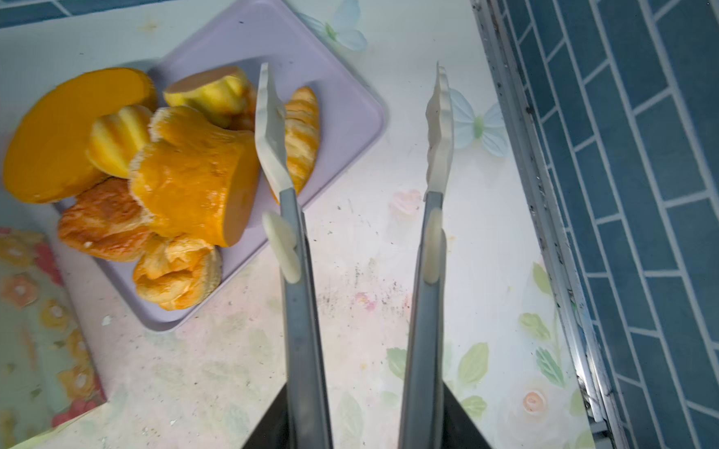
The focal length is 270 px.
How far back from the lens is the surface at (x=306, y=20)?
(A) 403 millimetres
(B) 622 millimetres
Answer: (A) 403 millimetres
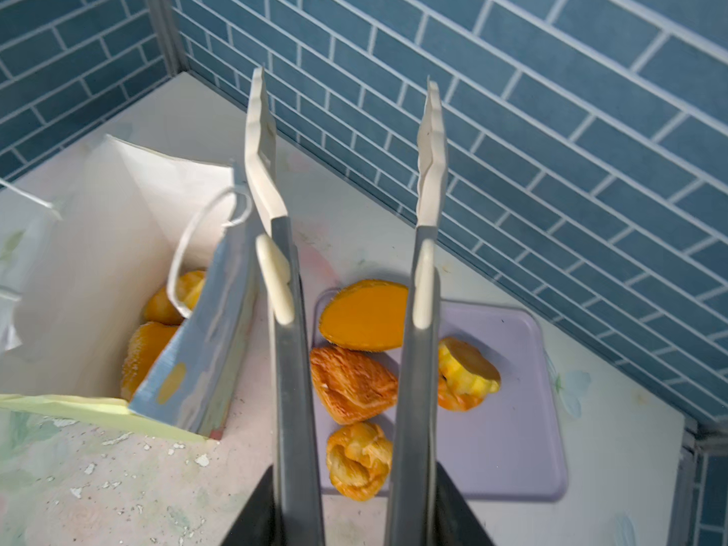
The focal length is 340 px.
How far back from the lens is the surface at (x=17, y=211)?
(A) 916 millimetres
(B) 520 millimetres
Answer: (B) 520 millimetres
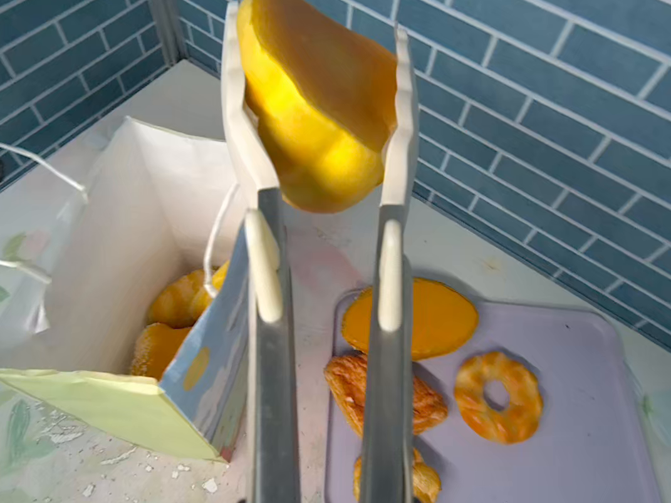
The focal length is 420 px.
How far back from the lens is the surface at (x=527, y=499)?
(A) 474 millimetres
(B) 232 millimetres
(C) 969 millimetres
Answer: (A) 474 millimetres
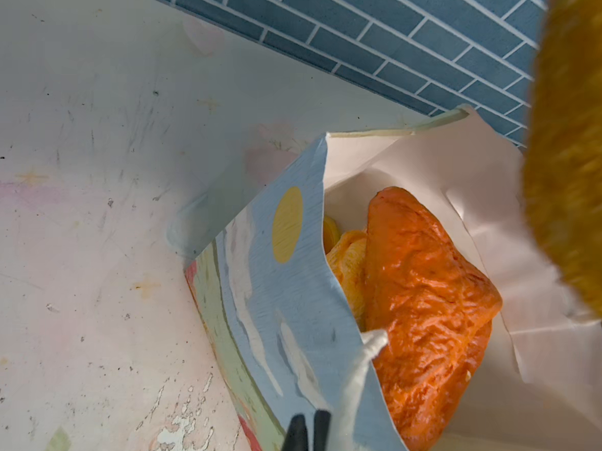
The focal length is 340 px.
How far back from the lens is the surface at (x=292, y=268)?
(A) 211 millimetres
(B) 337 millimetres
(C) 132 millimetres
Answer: (C) 132 millimetres
